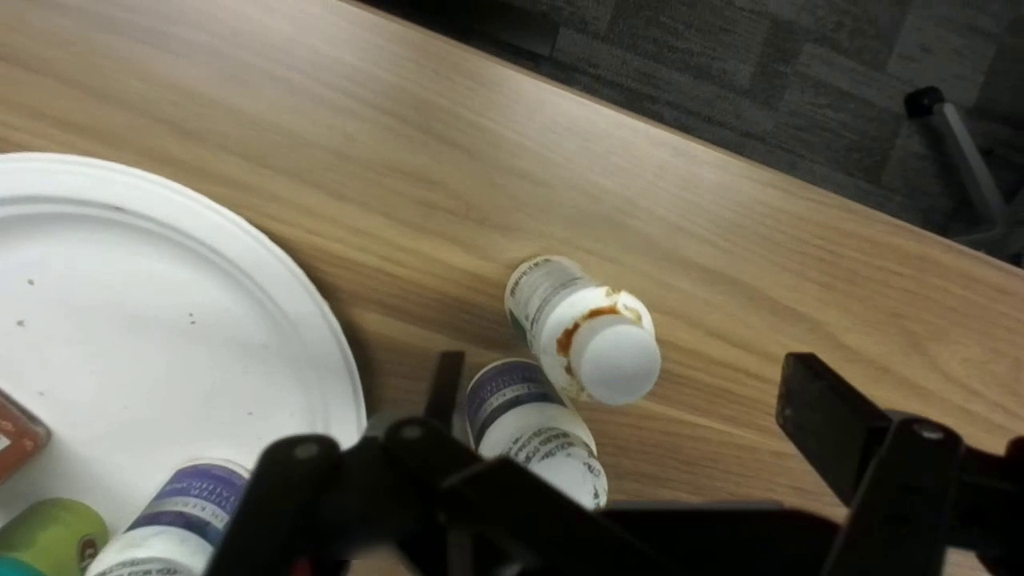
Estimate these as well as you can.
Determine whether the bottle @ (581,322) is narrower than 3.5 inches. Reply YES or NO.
YES.
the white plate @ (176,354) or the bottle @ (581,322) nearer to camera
The bottle is closer.
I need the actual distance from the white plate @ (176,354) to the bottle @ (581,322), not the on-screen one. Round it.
About 17 centimeters apart.
